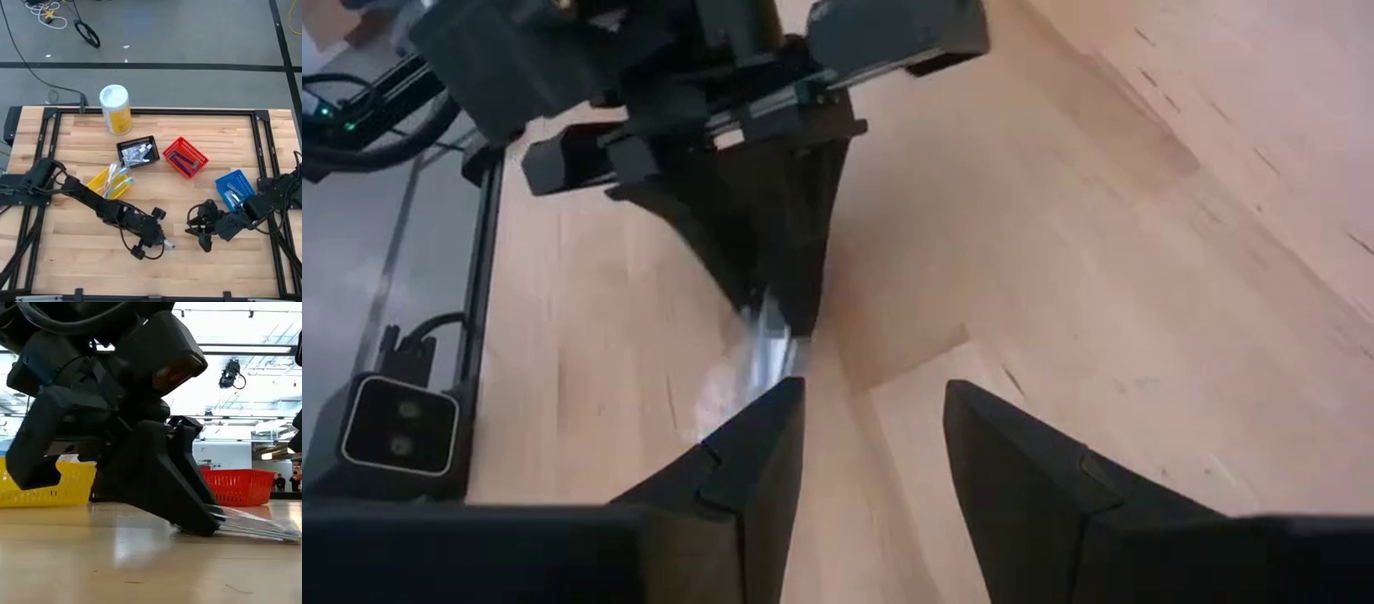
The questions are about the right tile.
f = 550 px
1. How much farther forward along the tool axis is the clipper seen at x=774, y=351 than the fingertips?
9.8 centimetres
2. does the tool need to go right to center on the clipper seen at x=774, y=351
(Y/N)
N
